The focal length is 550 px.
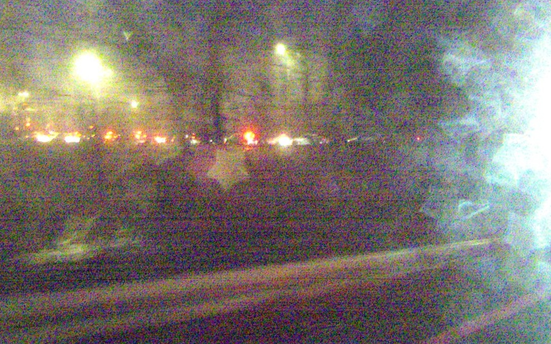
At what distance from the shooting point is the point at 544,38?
57.1 feet

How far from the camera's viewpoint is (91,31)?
43.8 ft

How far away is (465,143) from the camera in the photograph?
552 inches

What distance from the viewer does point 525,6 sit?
16.7 metres

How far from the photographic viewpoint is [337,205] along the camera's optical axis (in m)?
9.16

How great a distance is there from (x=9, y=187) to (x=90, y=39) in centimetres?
435

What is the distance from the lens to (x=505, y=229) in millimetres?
8937

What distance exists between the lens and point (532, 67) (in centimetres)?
1660

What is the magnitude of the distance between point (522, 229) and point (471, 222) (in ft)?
3.31

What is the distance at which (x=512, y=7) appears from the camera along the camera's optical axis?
1695 cm

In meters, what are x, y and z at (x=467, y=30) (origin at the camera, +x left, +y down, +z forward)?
(-4.68, -3.32, 13.37)

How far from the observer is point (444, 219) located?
9.32 meters

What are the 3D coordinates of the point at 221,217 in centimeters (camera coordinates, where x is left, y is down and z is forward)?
(93, 75, 958)

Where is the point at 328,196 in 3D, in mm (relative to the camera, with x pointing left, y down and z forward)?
(-995, 431, 10401)
